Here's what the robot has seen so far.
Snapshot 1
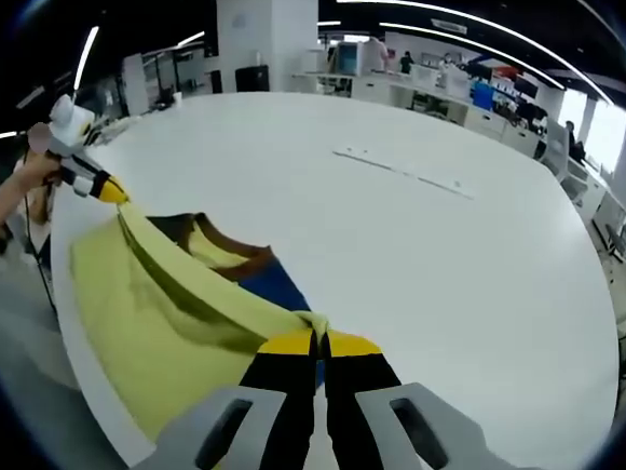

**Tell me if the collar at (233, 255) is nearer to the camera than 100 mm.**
no

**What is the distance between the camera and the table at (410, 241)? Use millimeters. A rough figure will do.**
The depth is 264 mm.

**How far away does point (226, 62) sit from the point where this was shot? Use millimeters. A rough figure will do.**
2346 mm.

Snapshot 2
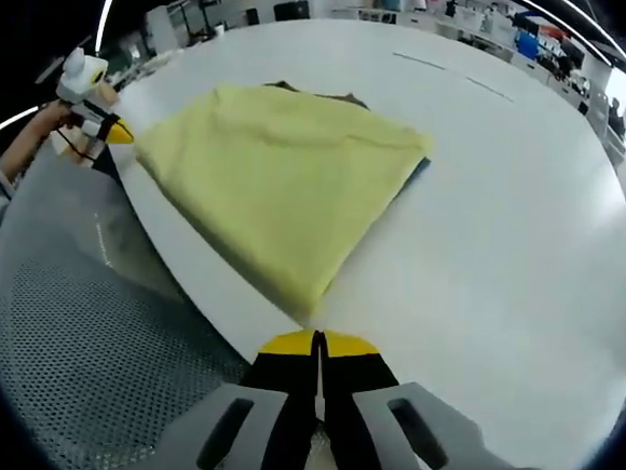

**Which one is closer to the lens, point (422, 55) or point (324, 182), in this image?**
Point (324, 182), I think.

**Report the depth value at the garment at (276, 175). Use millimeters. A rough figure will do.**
That's 197 mm.

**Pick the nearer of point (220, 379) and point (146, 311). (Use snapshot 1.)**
Point (220, 379) is nearer.

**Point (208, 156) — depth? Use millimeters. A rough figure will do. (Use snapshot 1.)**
I'd estimate 458 mm.

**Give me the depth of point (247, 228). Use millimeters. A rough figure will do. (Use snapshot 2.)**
Somewhere near 173 mm.

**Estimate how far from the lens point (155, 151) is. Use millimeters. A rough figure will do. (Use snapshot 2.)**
It's 257 mm away.

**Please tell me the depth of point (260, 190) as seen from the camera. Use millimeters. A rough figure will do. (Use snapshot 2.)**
Somewhere near 191 mm.

